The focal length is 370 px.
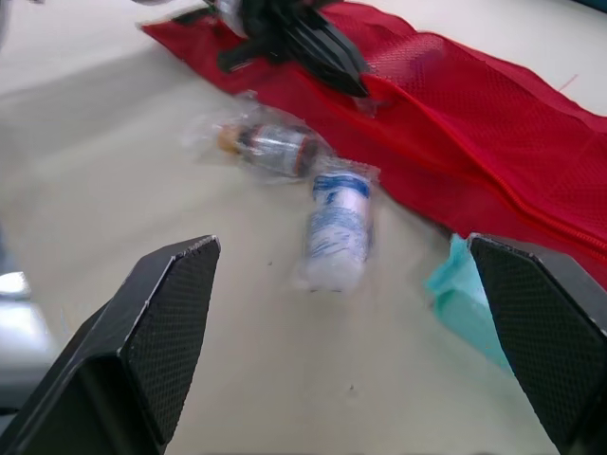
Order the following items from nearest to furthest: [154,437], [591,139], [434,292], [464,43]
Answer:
[154,437], [434,292], [591,139], [464,43]

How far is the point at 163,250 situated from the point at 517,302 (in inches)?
3.05

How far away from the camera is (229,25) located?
0.924 feet

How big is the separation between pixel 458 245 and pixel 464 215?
1.19 inches

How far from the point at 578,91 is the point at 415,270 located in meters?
0.237

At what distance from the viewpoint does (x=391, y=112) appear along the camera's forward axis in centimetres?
25.1

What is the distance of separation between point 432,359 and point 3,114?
352 mm

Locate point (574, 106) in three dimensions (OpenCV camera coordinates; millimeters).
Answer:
(206, -91, 280)

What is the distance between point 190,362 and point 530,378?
0.070 m

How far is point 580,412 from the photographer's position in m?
0.061

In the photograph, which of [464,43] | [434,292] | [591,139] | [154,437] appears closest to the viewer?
[154,437]

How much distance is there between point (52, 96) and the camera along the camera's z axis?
304mm

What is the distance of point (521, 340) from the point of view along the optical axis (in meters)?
0.077

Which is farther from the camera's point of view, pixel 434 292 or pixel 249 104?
pixel 249 104

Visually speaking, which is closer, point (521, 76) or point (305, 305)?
point (305, 305)

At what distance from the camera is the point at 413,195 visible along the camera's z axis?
0.224m

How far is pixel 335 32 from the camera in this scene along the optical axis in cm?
25.8

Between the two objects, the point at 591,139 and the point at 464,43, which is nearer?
the point at 591,139

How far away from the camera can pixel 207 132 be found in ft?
0.889

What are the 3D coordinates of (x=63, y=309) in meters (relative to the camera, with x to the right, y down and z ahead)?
(-0.122, 0.042, 0.184)

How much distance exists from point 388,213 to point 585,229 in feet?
0.343

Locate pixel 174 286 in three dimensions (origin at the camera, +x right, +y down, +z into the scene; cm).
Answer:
(-2.6, 1.2, 7.2)

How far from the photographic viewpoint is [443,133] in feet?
0.768
